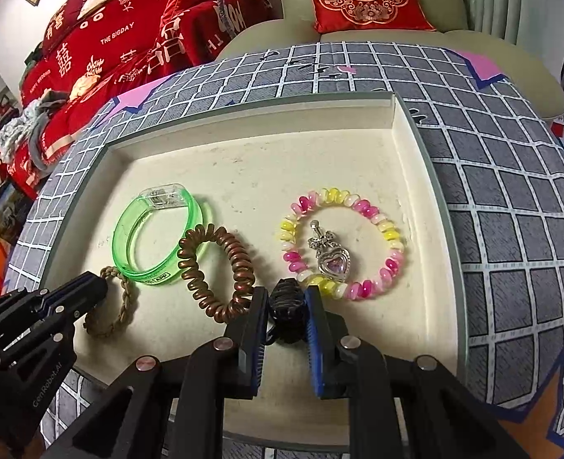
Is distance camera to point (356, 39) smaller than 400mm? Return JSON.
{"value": false}
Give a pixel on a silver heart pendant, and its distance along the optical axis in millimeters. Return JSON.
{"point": [331, 261], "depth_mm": 133}
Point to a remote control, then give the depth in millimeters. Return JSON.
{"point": null, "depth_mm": null}
